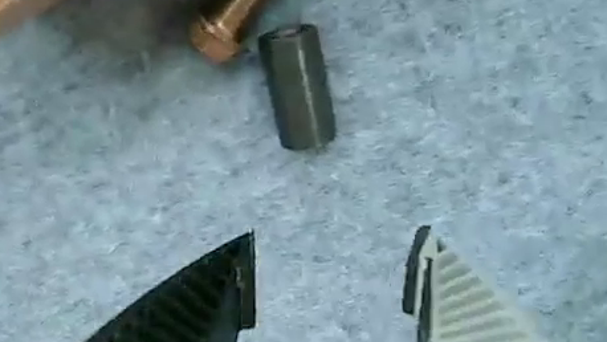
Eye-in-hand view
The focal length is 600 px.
Need to know how long the loose black sleeve @ (298,86) is before moving on. (in metres)
Answer: 0.035 m.
Tell me how far into the scene the loose black sleeve @ (298,86) sits, measured from the camera. (in metres)
Answer: 0.164 m.
How wide should I open the fingers to get around the loose black sleeve @ (298,86) in metres?
Answer: 0.017 m.
